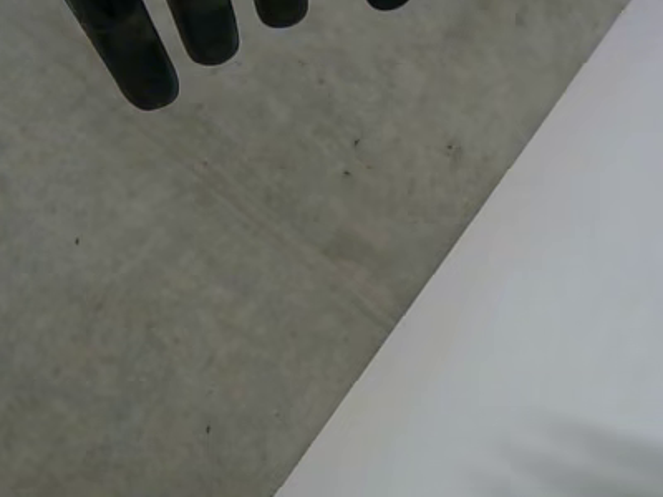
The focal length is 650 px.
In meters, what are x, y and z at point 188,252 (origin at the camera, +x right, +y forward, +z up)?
(-0.146, 0.694, -0.004)

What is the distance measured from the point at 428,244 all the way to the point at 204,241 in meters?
0.26

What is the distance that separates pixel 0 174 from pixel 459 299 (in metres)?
0.45

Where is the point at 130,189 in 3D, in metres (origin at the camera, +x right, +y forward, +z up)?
(-0.201, 0.683, 0.059)

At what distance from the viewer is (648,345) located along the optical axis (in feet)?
1.14

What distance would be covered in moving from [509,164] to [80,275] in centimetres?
50.4

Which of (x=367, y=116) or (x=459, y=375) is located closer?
(x=459, y=375)

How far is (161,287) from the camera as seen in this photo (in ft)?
2.25

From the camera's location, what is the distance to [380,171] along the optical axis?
2.477 feet

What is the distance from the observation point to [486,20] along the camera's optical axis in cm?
80.5

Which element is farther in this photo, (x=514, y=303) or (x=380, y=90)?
(x=380, y=90)

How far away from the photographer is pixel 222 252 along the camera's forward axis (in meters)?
0.70

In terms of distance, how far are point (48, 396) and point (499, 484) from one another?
0.46m

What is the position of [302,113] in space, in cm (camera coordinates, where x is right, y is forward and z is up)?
(-3.1, 73.5, 15.1)

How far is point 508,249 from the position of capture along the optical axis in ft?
2.01

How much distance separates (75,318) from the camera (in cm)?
66.2

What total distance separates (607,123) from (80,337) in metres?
0.56

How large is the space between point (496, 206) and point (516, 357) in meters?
0.31

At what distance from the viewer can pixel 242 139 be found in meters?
0.72

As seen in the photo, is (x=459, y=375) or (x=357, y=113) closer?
(x=459, y=375)

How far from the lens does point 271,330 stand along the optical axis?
71.1cm
